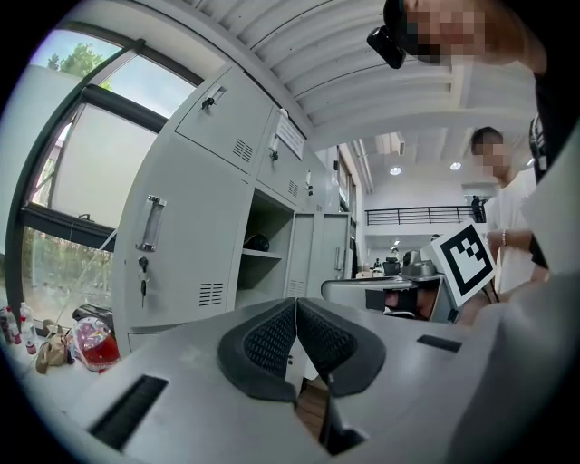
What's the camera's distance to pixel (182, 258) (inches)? 10.2 inches
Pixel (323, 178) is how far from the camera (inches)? 36.7 inches
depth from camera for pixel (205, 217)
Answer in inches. 12.2 inches
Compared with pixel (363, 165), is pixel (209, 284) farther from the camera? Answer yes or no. No
